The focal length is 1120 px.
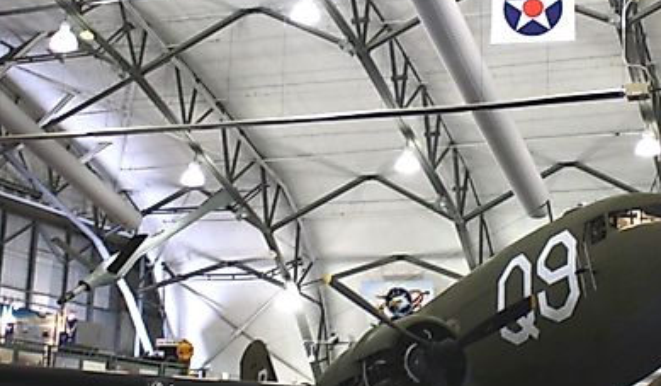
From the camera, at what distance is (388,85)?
2804 centimetres

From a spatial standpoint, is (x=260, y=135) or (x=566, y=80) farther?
(x=260, y=135)

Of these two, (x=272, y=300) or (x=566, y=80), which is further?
(x=272, y=300)

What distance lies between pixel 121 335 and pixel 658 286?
30.8 m

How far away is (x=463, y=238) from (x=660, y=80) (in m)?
7.44

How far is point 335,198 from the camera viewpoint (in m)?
33.8

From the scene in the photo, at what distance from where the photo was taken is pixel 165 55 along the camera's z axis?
95.2 feet

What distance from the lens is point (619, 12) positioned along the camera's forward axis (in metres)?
24.2

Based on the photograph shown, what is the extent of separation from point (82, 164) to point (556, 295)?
75.3 ft

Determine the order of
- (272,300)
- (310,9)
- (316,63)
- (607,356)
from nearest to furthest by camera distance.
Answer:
(607,356) → (310,9) → (316,63) → (272,300)

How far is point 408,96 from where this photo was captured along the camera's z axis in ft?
95.6

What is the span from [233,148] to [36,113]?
593cm

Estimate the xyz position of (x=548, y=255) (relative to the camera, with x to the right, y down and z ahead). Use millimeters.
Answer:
(2315, 669, 11808)

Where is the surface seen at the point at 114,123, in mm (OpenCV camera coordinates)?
(-6187, -2022, 32507)

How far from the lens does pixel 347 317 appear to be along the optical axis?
3504 cm

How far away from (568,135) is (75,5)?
1315 cm

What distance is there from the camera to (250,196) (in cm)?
3333

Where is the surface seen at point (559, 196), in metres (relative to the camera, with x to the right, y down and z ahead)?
(6.46, 0.10, 31.14)

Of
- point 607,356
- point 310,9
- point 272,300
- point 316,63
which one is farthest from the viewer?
point 272,300

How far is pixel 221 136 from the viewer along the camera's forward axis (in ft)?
110

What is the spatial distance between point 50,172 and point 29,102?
237cm

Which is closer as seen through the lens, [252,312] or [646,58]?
[646,58]

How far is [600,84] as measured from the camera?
27298mm
